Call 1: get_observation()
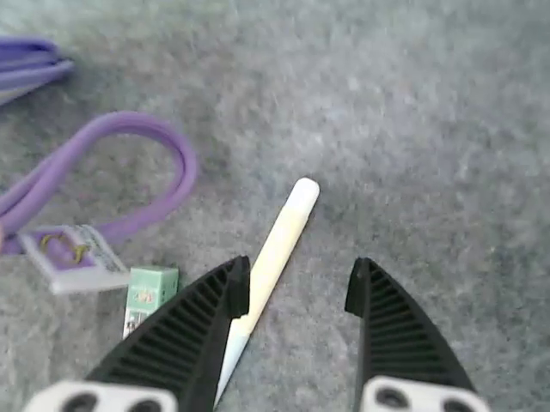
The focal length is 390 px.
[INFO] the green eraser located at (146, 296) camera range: 167 mm
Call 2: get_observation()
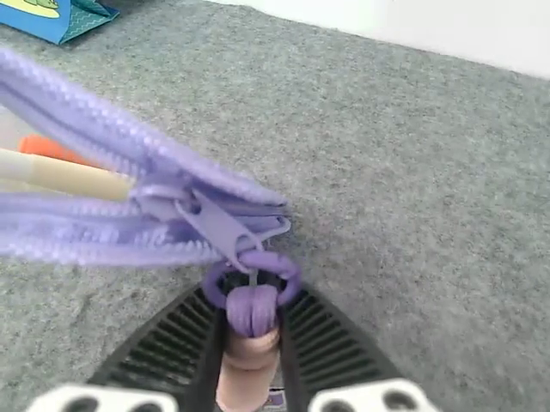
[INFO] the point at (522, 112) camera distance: 321 mm
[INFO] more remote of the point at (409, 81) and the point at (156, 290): The point at (409, 81)
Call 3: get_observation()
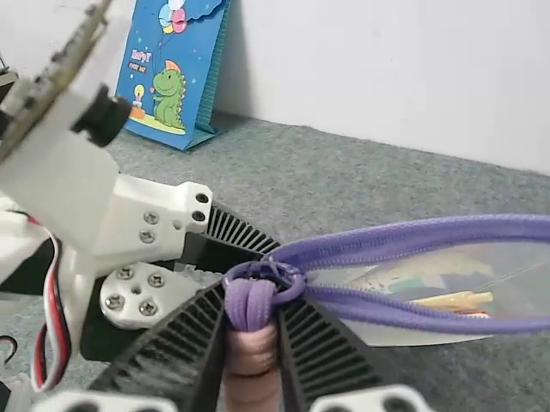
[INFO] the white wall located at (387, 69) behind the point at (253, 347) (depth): 414 mm
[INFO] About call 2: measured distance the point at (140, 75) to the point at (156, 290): 226 mm
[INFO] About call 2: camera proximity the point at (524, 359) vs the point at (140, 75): The point at (524, 359)
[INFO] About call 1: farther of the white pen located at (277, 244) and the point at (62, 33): The point at (62, 33)
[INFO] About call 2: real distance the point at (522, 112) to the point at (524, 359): 209 mm
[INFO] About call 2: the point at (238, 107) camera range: 337 mm
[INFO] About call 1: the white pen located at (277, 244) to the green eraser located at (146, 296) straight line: 61 mm
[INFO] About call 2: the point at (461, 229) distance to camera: 255 mm
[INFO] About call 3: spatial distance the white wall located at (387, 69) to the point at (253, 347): 491 mm
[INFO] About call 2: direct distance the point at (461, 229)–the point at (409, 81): 160 mm
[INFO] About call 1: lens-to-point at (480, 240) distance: 156 mm
